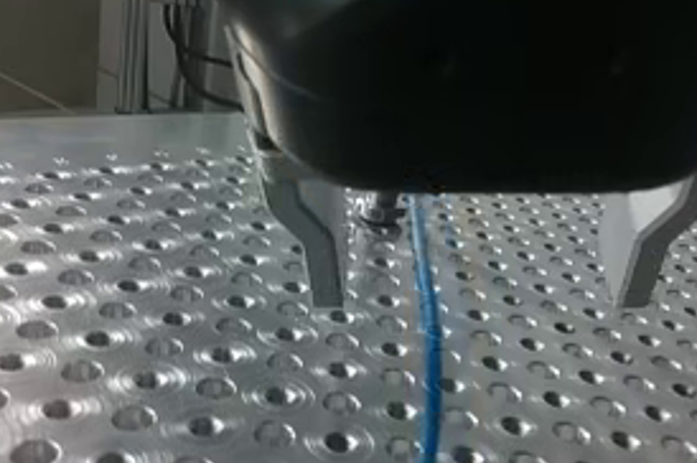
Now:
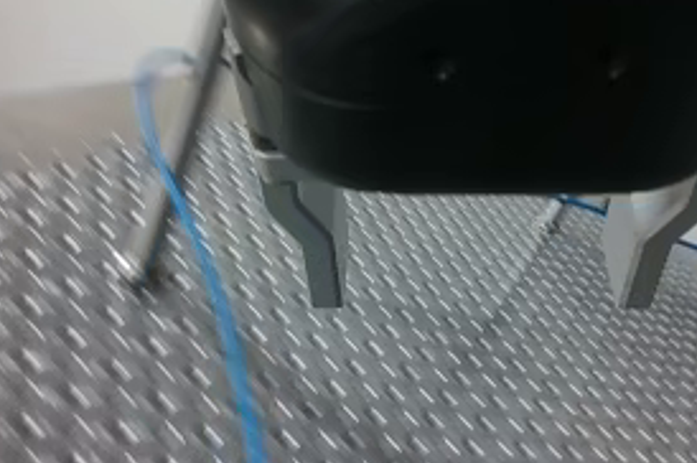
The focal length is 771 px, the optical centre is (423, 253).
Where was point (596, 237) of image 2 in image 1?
out of view
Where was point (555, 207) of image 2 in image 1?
out of view
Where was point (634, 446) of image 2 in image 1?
out of view
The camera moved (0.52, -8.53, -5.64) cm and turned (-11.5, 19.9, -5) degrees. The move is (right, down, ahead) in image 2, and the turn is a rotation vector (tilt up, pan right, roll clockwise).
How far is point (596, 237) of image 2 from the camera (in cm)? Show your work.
Same point in image 1: out of view, so can't triangulate
Depth ≈ 61.2 cm
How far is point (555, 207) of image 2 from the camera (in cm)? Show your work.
Same point in image 1: out of view, so can't triangulate
Depth ≈ 58.3 cm
